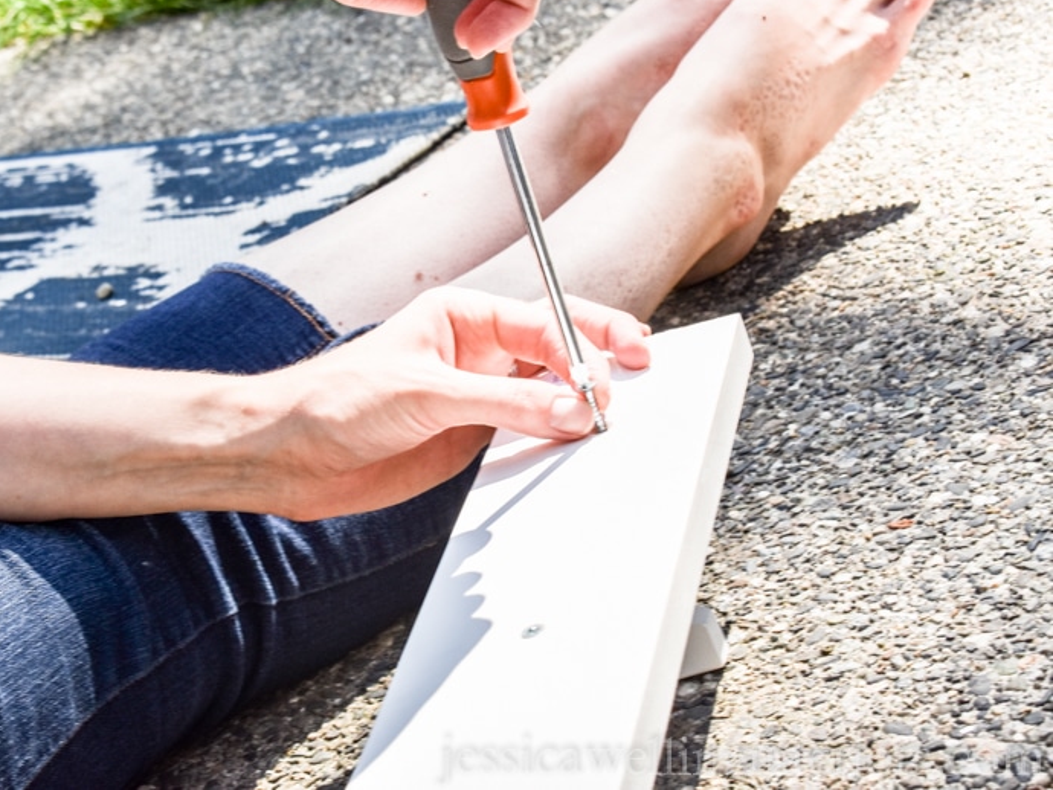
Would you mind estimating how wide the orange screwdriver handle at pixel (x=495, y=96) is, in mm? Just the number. 28
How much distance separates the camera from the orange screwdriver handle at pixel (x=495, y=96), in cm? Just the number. 78.6
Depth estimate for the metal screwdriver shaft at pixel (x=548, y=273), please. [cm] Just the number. 80.5
